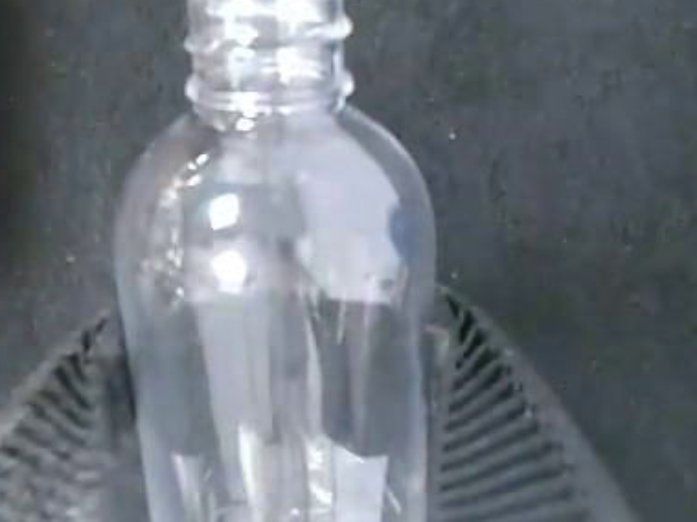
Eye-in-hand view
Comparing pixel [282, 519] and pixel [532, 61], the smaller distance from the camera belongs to pixel [282, 519].
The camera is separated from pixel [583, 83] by 17.3 cm.
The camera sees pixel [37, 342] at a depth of 16.2 cm.
